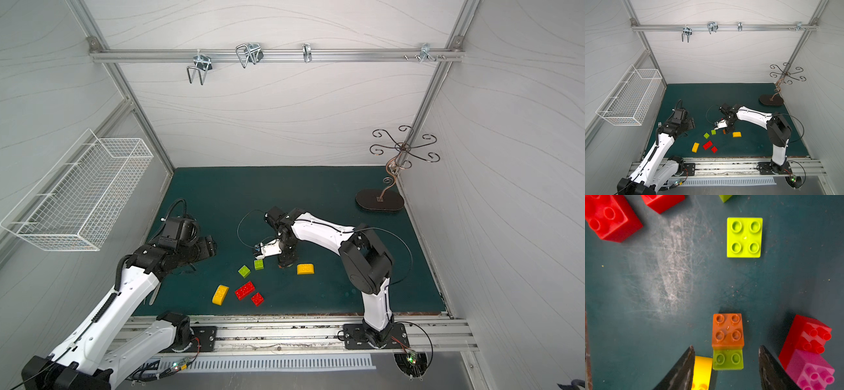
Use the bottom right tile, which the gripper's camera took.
Gripper pointing at the lime green brick at column 727, row 360 with under 4 centimeters of offset from its axis? (Y/N)
Y.
If the gripper moves 4.5 centimeters in the direction it points, is it still short of the yellow brick at column 702, row 369, or not? (Y/N)
N.
What is the remaining forward travel for the fingers to reach the orange-brown studded square brick at column 727, row 330 (cm)? Leave out the unit.
2
Does the end effector have to travel left to line up with the yellow brick at column 702, row 369? (Y/N)
Y.
